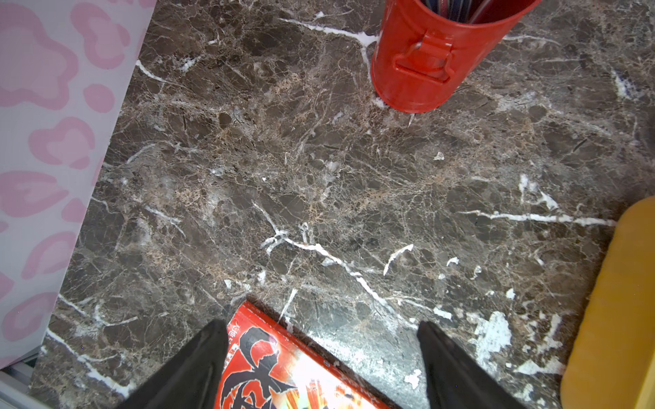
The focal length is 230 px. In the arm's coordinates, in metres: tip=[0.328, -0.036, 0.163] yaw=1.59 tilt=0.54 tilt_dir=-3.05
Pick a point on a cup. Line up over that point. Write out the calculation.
Cup: at (418, 60)
Where the gripper would land: (328, 265)
Offset right in the picture ≈ 0.066 m
Offset up in the picture ≈ 0.148 m
Picture right, in the arm's axes = (cos(yaw), sin(yaw)) = (cos(1.59), sin(1.59)) = (-0.019, 1.000)
Picture up, in the arm's axes = (-sin(yaw), cos(yaw)) = (-1.000, -0.019)
Move = offset right · picture right + offset up · picture up = 0.066 · (-0.019, 1.000) + 0.148 · (-1.000, -0.019) = (-0.149, 0.063) m
Goal = tip + move = (0.328, -0.036) + (-0.149, 0.063) = (0.179, 0.027) m
Distance to move = √((-0.149)² + 0.063²) = 0.162 m
Lined up before moving (within 0.02 m)? 0.162 ≥ 0.02, so no
